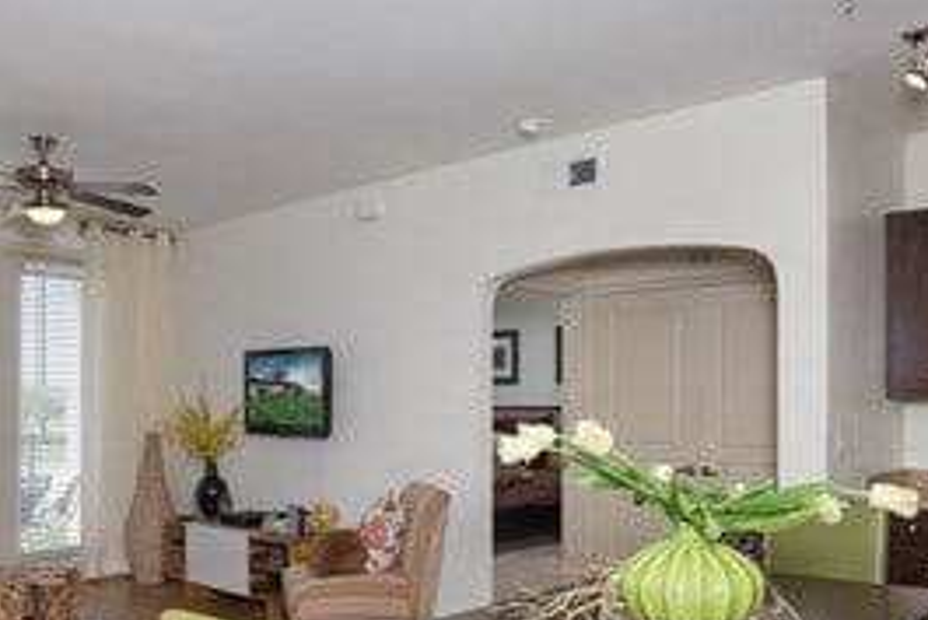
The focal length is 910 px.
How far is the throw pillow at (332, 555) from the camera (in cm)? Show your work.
Opposite edges: (306, 552), (365, 552)
True size ≈ 30.6 cm
Size in the image = 365 − 306 = 59 px
Depth = focal length × true size / size in the image = 910 × 30.6 / 59 = 472.0 cm
